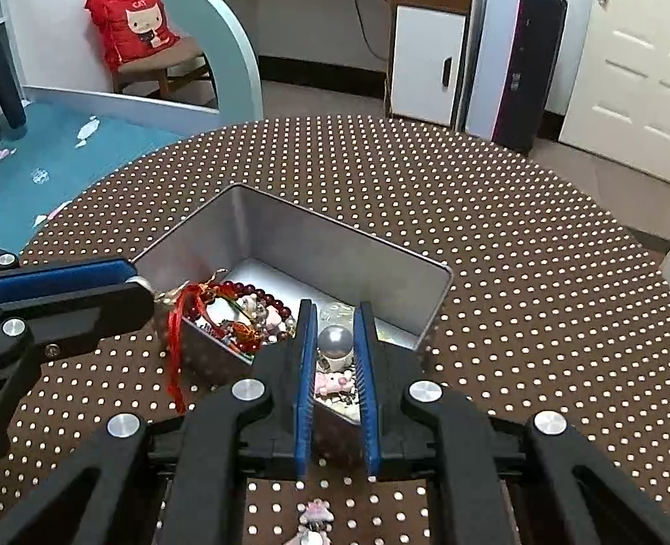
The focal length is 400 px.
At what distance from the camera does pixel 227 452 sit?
66 mm

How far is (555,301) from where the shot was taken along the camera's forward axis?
0.263 m

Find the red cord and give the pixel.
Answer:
[176,348]

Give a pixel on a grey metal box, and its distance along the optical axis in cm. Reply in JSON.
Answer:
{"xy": [281, 217], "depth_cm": 23.8}

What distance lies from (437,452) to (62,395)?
0.236m

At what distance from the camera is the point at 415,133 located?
16.66 inches

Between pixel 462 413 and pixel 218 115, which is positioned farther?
pixel 218 115

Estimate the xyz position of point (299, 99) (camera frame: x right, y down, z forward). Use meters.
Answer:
(-0.200, -0.963, 2.119)

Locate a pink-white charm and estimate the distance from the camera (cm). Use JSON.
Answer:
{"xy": [310, 539], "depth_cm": 16.0}

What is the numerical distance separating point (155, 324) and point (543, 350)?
0.776 feet

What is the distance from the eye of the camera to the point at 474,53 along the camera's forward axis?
1.415 metres

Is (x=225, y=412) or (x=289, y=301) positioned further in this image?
(x=289, y=301)

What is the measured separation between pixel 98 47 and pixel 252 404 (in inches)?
78.36

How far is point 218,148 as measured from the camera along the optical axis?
396 millimetres

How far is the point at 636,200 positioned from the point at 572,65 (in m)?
0.745

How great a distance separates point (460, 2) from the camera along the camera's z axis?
115.0 centimetres

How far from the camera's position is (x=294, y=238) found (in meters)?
0.245

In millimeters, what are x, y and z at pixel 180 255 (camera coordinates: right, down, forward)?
(-90, -8, 223)

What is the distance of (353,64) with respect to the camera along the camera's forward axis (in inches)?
82.82
